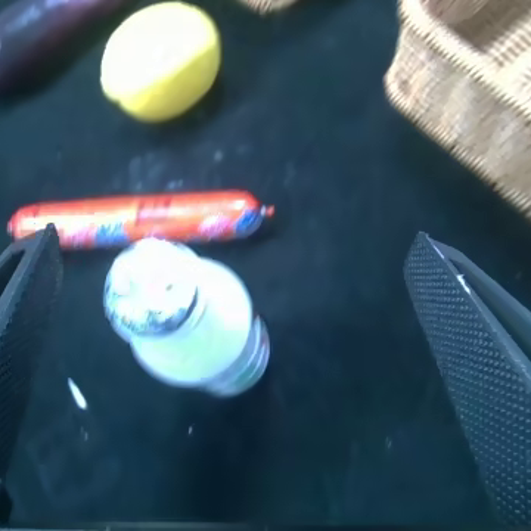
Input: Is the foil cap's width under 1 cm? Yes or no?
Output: No.
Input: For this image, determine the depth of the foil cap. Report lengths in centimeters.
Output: About 15 cm.
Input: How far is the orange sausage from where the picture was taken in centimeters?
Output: About 29 cm.
